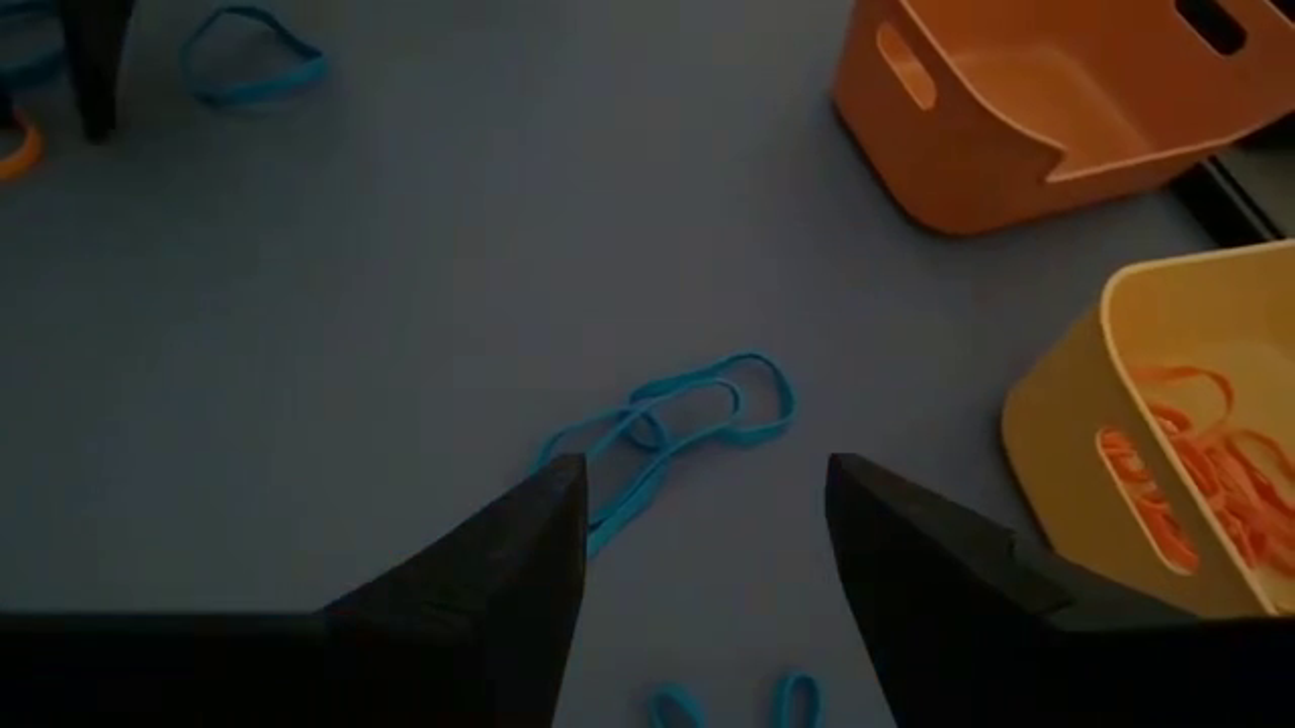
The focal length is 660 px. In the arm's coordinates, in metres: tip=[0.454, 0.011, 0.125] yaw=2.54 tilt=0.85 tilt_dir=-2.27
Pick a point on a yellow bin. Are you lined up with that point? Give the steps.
Yellow bin: pixel (1194, 447)
Spot straight below the gripper: (638, 597)
Gap right in the image ≈ 0.241 m
Gap up in the image ≈ 0.066 m
Image right, in the arm's axes = (cos(yaw), sin(yaw)) = (cos(2.54), sin(2.54)) = (-0.824, 0.566)
Image up, in the arm's axes = (-sin(yaw), cos(yaw)) = (-0.566, -0.824)
Move = gap right * image right + gap up * image up = 0.241 * (-0.824, 0.566) + 0.066 * (-0.566, -0.824) = (-0.236, 0.082) m
Target = tip + move = (0.454, 0.011) + (-0.236, 0.082) = (0.218, 0.093) m
Length of the move = sqrt((-0.236)^2 + 0.082^2) = 0.250 m
Lined up (within 0.02 m)? 0.250 >= 0.02, so no
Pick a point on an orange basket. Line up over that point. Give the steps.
Orange basket: pixel (1032, 108)
Spot straight below the gripper: (638, 597)
Gap right in the image ≈ 0.226 m
Gap up in the image ≈ 0.274 m
Image right, in the arm's axes = (cos(yaw), sin(yaw)) = (cos(2.54), sin(2.54)) = (-0.824, 0.566)
Image up, in the arm's axes = (-sin(yaw), cos(yaw)) = (-0.566, -0.824)
Move = gap right * image right + gap up * image up = 0.226 * (-0.824, 0.566) + 0.274 * (-0.566, -0.824) = (-0.341, -0.098) m
Target = tip + move = (0.454, 0.011) + (-0.341, -0.098) = (0.113, -0.087) m
Length of the move = sqrt((-0.341)^2 + (-0.098)^2) = 0.355 m
Lined up to begin with (within 0.02 m)? 0.355 >= 0.02, so no
